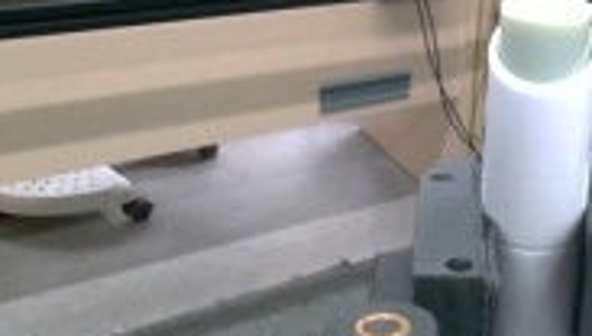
Between the white pen at (535, 276) and point (30, 72), the one lying at greater depth is point (30, 72).
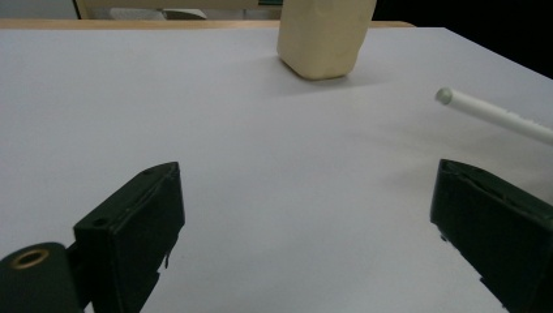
Between point (330, 181) and the cup at (324, 35), the one lying at greater depth is the cup at (324, 35).
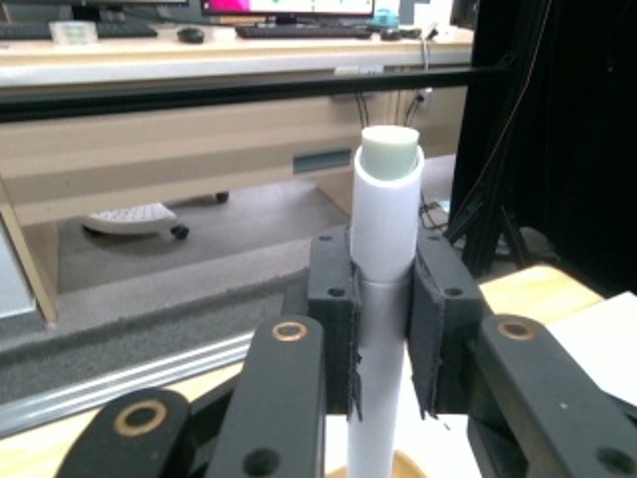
Between the white marker at (385, 259) and point (26, 230), the one lying at greater depth is point (26, 230).
